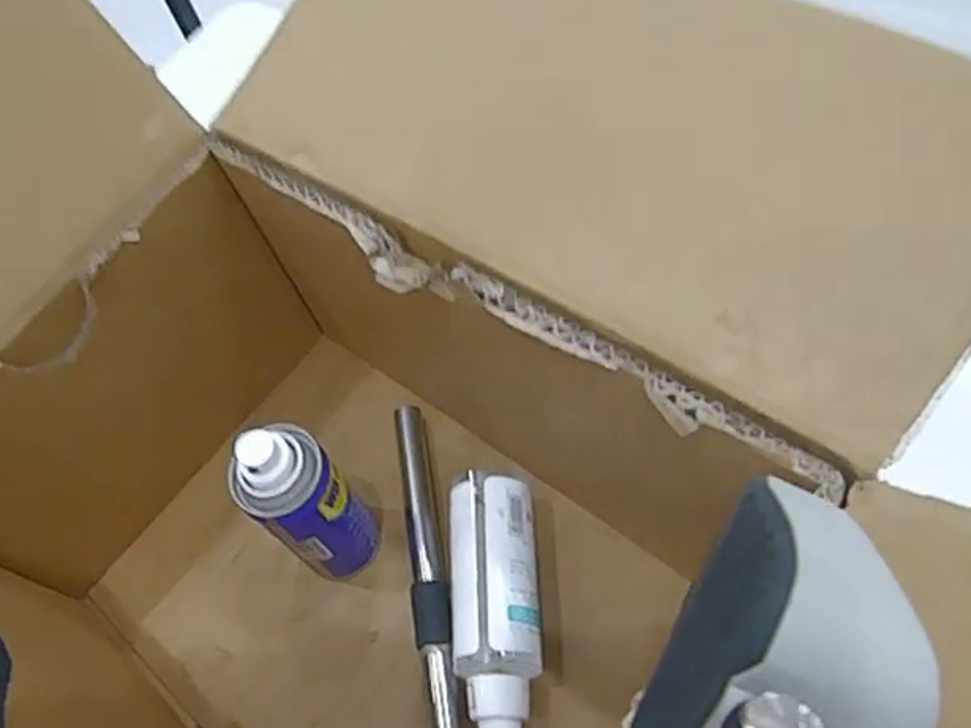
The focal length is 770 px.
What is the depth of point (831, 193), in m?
0.220
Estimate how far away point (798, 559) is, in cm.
8.3
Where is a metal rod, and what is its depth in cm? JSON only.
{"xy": [431, 635], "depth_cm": 35.7}
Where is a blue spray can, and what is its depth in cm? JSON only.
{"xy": [307, 502], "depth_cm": 32.3}
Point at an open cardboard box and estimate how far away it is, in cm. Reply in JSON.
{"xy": [649, 144], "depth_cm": 24.9}
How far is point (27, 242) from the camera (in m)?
0.333
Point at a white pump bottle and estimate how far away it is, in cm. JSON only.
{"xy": [499, 602], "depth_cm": 33.4}
